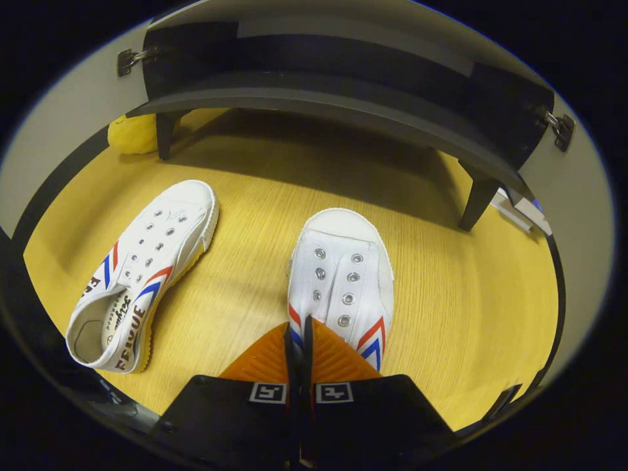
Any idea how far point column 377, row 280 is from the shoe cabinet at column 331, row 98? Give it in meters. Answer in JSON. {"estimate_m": 0.165}
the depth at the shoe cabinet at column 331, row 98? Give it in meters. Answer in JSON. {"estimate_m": 0.134}
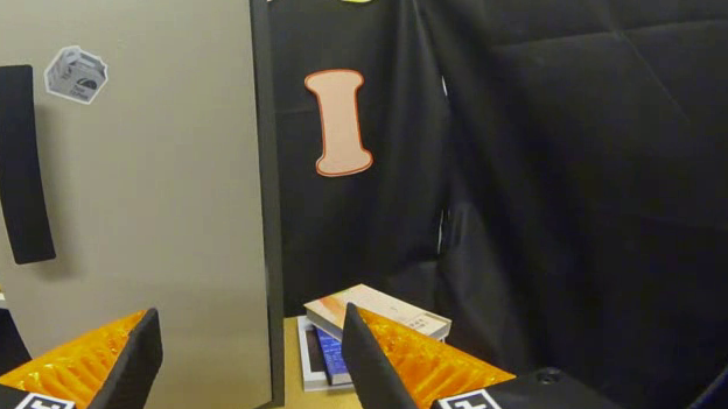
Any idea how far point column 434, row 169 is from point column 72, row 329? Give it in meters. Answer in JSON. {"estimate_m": 0.963}
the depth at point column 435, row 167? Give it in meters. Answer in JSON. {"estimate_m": 1.055}
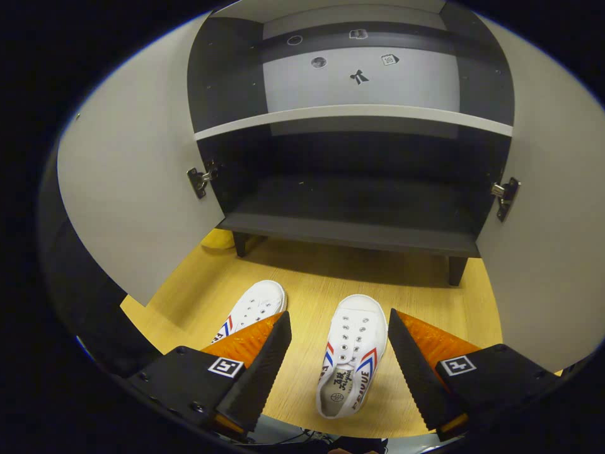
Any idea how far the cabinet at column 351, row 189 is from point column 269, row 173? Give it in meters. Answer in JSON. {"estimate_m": 0.234}
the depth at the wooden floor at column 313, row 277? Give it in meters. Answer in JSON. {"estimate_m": 0.359}
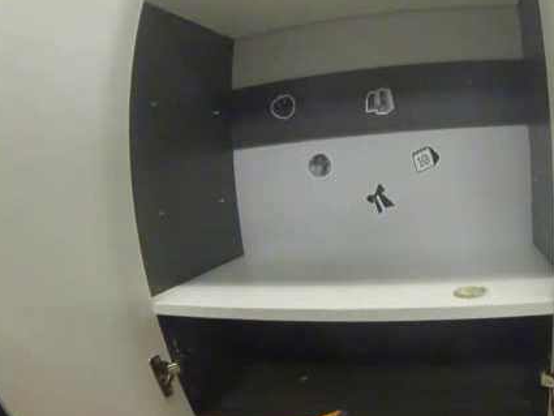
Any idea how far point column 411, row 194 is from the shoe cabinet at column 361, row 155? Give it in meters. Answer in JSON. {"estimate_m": 0.105}
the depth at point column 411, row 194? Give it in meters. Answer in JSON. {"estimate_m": 0.612}
